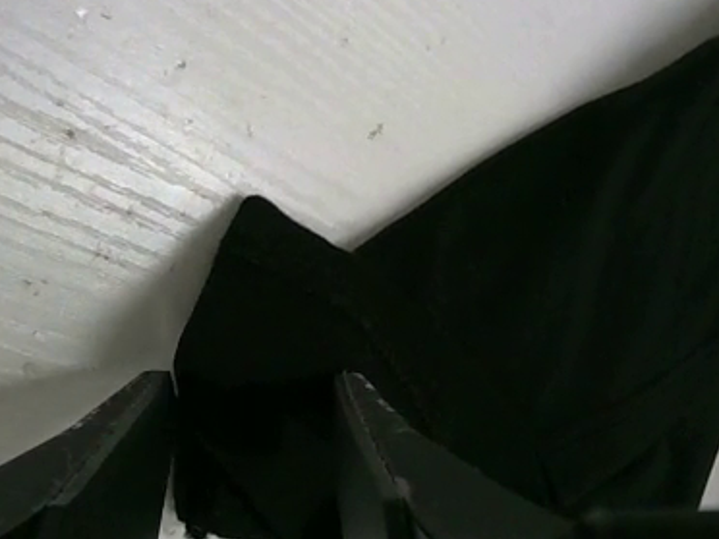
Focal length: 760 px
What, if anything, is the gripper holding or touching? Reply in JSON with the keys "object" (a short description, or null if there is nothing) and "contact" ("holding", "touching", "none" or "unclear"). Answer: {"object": "black fabric between the fingers", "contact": "unclear"}
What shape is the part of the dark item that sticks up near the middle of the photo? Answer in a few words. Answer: A pointed, rounded-tip corner
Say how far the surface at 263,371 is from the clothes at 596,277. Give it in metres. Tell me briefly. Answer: Straight line: 0.125 m.
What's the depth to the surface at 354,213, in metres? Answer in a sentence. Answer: I'd say 0.190 m.
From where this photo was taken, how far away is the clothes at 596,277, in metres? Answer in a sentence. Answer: The camera is 0.248 m from the clothes at 596,277.
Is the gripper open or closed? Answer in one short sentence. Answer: The gripper is open.
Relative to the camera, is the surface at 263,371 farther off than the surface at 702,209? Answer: nope
